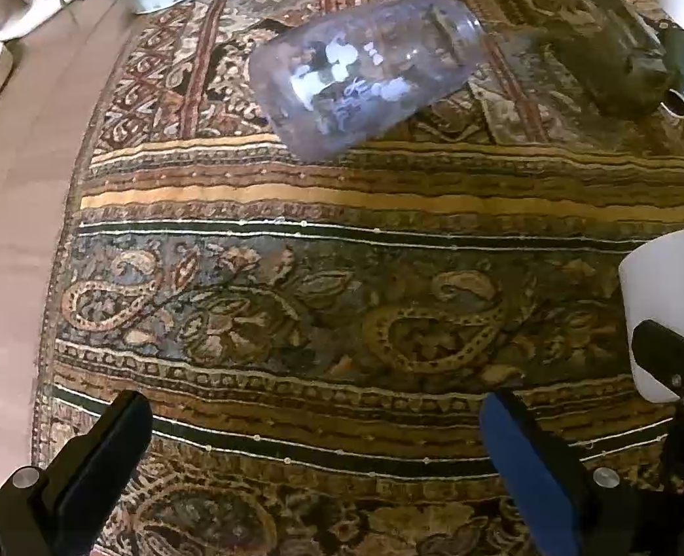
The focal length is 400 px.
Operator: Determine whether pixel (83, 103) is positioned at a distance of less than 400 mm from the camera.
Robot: Yes
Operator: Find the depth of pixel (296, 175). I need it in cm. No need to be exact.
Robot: 21 cm
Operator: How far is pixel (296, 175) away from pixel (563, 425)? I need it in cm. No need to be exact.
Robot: 19 cm
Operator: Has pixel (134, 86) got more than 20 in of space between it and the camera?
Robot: No
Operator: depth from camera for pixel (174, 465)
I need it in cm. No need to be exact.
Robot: 16 cm
